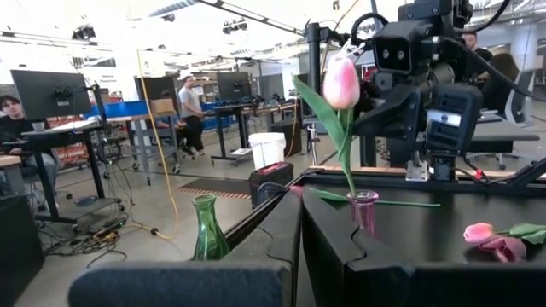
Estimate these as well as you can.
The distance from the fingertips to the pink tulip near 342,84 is 0.197 metres.
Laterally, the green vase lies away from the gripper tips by 0.104 metres to the left.
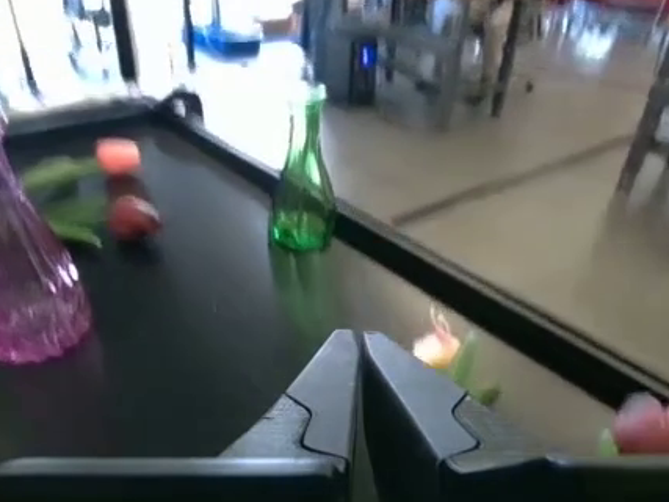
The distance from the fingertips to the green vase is 0.308 metres.
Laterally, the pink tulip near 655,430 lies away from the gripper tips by 0.150 metres to the right.
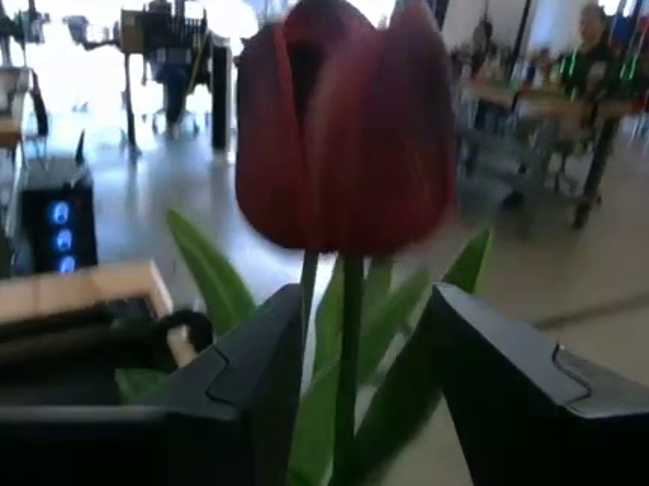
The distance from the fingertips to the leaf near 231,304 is 0.057 metres.
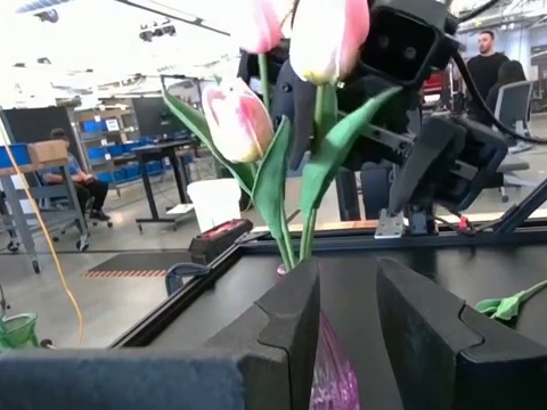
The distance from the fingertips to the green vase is 0.332 metres.
